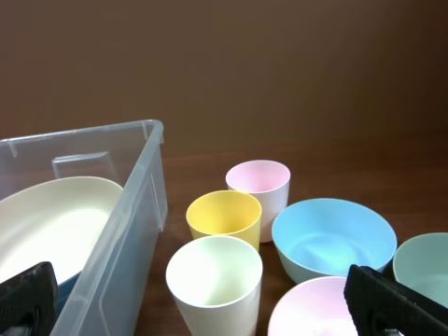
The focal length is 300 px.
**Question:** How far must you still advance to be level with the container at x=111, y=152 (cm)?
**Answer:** That'd be 35.6 cm.

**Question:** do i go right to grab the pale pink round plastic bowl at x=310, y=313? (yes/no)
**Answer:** Yes.

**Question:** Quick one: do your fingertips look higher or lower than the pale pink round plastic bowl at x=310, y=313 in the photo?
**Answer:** The fingertips are higher in the photo.

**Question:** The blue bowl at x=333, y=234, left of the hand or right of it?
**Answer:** From what I can see, right.

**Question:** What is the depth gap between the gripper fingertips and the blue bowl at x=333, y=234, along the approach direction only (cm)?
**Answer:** It's 22.5 cm.

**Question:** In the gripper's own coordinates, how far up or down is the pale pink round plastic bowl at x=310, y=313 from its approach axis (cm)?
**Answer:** The gripper should go 15.0 cm down.

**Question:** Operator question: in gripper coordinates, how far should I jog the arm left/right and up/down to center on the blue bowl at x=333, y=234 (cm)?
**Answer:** It's 14.8 cm right and 15.3 cm down in the gripper's frame.

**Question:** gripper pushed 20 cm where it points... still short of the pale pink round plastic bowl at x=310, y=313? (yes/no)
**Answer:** No.

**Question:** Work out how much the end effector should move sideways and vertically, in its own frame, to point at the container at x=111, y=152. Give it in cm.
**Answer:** In gripper coordinates, pointing the fingers straight at the container at x=111, y=152 calls for a shift of 15.1 cm left and 10.1 cm down.

